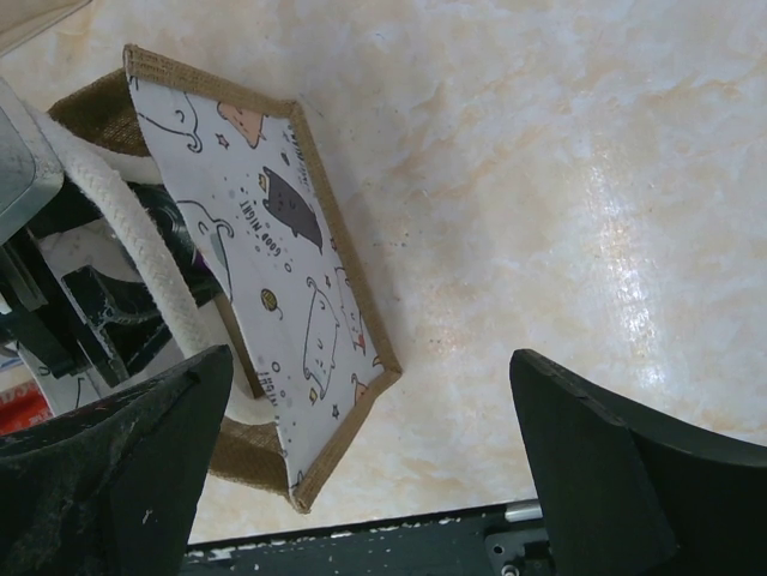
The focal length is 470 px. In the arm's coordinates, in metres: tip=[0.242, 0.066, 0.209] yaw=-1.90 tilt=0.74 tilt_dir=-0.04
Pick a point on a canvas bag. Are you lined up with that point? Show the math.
Canvas bag: at (339, 365)
Spot straight below the gripper: (445, 275)
Error right in the picture ≈ -0.051 m
Error up in the picture ≈ -0.045 m
Picture right, in the arm's axes = (cos(yaw), sin(yaw)) = (cos(-1.90), sin(-1.90)) = (-0.323, -0.946)
Picture up, in the arm's axes = (-sin(yaw), cos(yaw)) = (0.946, -0.323)
Move = error right × picture right + error up × picture up = -0.051 × (-0.323, -0.946) + (-0.045) × (0.946, -0.323) = (-0.026, 0.063) m
New position = tip + move = (0.242, 0.066) + (-0.026, 0.063) = (0.216, 0.129) m
Distance to move = √((-0.026)² + 0.063²) = 0.068 m
Lined up (within 0.02 m)? 0.068 ≥ 0.02, so no
